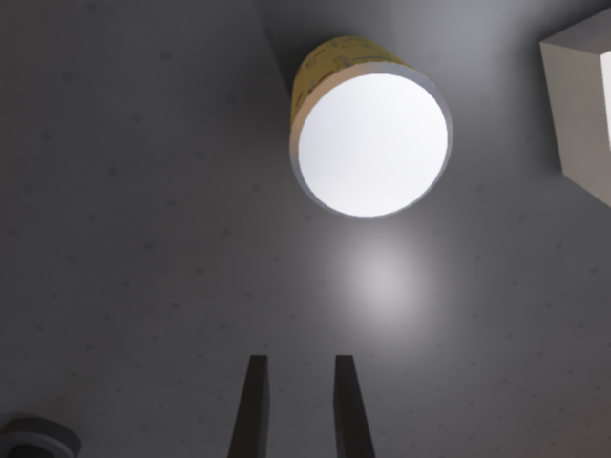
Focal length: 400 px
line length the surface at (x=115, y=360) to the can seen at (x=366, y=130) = 0.364 m
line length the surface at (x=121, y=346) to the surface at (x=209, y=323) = 0.095 m
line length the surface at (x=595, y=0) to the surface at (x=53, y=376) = 0.556 m
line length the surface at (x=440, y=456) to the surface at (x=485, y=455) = 0.057 m
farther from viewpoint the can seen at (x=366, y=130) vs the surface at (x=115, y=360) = the surface at (x=115, y=360)
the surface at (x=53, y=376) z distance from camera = 0.416 m
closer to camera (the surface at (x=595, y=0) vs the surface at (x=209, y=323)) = the surface at (x=595, y=0)
